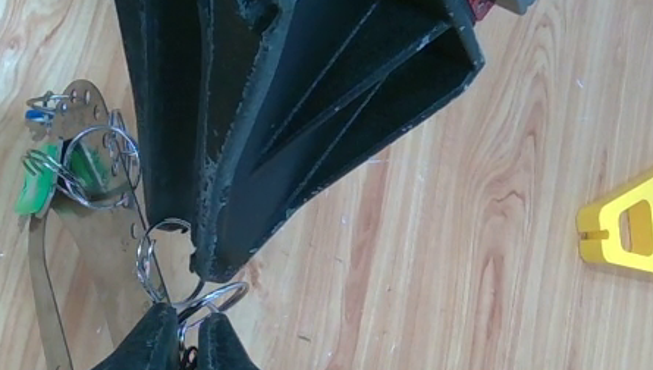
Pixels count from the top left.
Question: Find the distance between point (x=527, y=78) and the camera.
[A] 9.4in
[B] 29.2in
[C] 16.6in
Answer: [C]

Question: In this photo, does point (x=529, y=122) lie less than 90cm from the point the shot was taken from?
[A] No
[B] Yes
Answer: [B]

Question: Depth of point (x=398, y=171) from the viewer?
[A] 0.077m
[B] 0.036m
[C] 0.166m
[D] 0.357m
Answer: [D]

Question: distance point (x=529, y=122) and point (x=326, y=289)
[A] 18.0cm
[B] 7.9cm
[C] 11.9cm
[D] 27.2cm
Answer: [A]

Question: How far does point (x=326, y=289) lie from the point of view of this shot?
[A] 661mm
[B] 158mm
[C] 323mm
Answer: [C]

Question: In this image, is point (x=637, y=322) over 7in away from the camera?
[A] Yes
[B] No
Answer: [A]

